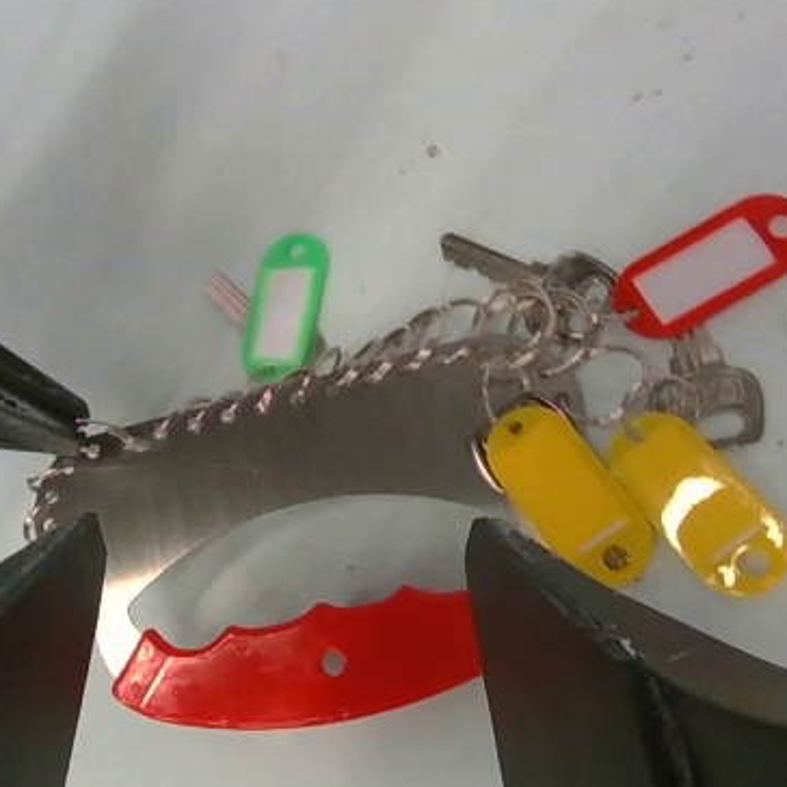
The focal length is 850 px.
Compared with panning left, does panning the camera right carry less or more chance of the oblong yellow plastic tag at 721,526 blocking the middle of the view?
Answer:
more
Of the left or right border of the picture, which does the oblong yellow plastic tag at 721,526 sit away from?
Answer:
left
